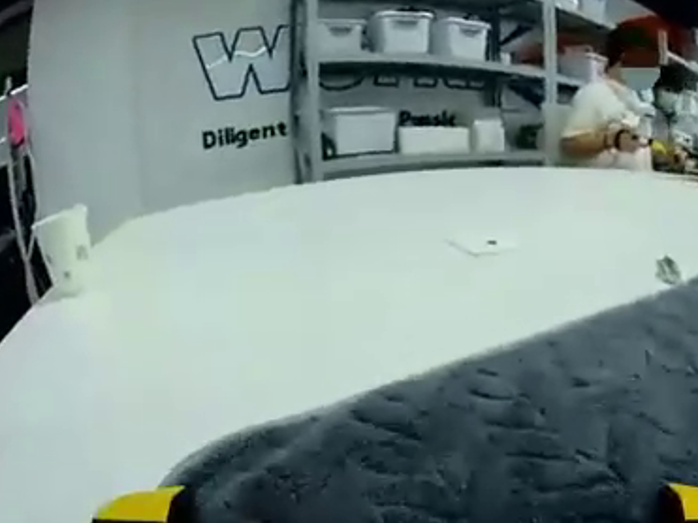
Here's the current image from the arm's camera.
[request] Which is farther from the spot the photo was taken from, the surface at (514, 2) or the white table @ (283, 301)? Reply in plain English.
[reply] Of the surface at (514, 2) and the white table @ (283, 301), the more remote from the camera is the surface at (514, 2).
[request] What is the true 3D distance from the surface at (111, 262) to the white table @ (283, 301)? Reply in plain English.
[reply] Between the surface at (111, 262) and the white table @ (283, 301), the distance is 32.3 cm.
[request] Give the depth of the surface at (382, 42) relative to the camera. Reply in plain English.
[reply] The distance between the lens and the surface at (382, 42) is 186.9 cm.
